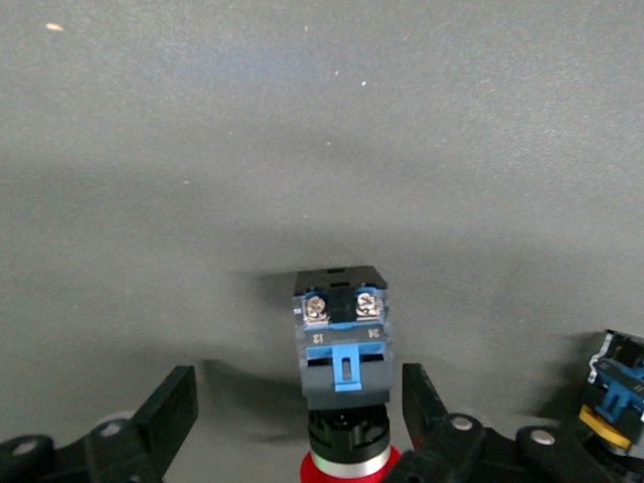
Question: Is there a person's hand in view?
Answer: No, there is no hand in view.

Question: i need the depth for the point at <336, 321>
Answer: Approx. 118 millimeters.

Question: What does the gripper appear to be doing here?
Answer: Reaching for an electrical switch part

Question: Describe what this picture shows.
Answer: Two black gripper fingers are on either side of an electrical switch part with screw terminals on a grey surface, and another similar part is partly visible at the right edge.

